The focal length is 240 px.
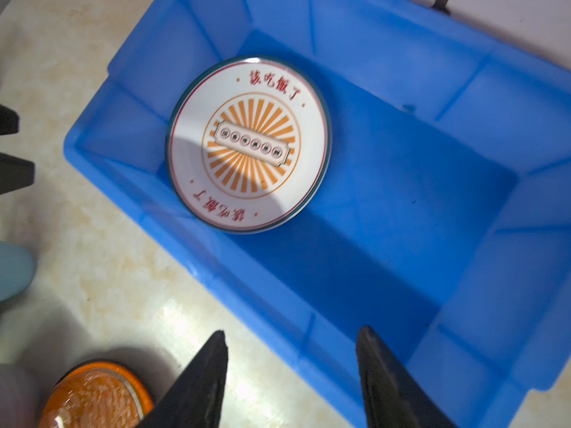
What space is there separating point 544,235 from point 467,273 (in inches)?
2.65

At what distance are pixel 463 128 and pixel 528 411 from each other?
237 mm

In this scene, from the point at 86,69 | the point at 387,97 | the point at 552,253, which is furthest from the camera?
the point at 86,69

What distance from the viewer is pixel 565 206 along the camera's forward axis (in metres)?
0.161

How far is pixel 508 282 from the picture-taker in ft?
0.562

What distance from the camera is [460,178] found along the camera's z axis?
23.4 centimetres

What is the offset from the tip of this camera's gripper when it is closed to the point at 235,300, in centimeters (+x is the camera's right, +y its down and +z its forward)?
(-3.6, 0.8, 7.0)

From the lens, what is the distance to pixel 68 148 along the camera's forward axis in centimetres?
21.1

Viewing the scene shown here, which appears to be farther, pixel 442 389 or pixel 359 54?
pixel 359 54

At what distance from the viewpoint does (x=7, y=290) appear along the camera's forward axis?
0.978ft

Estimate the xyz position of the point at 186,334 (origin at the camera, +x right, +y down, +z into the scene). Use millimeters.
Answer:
(-109, 123, 273)

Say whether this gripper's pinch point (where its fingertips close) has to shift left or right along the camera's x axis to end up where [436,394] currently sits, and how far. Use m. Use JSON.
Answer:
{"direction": "right", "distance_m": 0.108}

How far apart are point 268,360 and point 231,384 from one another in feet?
0.152

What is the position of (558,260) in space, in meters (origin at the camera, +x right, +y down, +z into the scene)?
(0.170, 0.027, 0.145)

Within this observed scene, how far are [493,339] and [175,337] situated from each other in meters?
0.288

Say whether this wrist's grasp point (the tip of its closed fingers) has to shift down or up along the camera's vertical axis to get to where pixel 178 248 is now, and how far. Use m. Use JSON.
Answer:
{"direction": "up", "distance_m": 0.024}

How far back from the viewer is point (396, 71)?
21.4cm

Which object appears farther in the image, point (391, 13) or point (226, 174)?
point (226, 174)

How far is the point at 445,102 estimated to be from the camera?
20.9cm

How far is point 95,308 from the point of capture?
29.8 cm

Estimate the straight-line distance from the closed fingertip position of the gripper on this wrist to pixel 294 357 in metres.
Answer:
0.071

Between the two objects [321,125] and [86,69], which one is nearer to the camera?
[321,125]

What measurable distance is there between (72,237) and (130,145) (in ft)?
0.519

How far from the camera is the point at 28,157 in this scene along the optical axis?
0.347 meters

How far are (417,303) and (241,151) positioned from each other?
23.0 centimetres

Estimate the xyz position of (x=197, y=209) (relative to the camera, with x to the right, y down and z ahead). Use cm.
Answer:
(-9.2, -0.5, 25.5)

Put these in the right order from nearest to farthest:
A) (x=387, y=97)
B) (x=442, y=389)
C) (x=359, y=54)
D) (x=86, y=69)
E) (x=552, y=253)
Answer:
(x=552, y=253)
(x=442, y=389)
(x=359, y=54)
(x=387, y=97)
(x=86, y=69)
